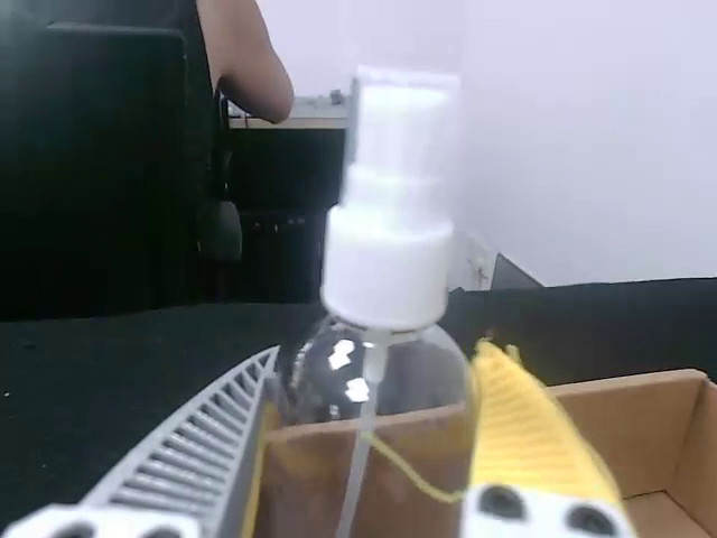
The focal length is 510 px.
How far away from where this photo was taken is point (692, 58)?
2.663 feet

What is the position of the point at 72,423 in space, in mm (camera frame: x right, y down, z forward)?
(-112, 66, 210)

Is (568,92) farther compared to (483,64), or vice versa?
(483,64)

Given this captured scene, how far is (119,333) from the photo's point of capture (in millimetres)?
270

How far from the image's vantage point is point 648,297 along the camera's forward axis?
1.126ft

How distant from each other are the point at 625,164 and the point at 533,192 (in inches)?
12.47

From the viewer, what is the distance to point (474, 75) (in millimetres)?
1535

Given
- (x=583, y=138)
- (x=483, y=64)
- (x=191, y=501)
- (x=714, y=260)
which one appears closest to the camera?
(x=191, y=501)

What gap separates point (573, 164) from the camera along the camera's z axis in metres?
1.123

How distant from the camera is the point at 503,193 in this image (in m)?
1.434

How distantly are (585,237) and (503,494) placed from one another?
113.9 cm

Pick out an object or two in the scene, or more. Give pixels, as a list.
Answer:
- upright bottle (387, 258)

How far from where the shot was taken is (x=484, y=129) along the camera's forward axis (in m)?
1.506

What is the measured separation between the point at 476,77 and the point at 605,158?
619 millimetres

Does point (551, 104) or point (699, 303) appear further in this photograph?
point (551, 104)

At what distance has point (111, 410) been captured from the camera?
0.714ft

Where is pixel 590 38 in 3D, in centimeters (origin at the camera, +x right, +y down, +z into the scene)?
(49.8, -45.4, 103.7)

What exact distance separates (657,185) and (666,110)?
0.127 m
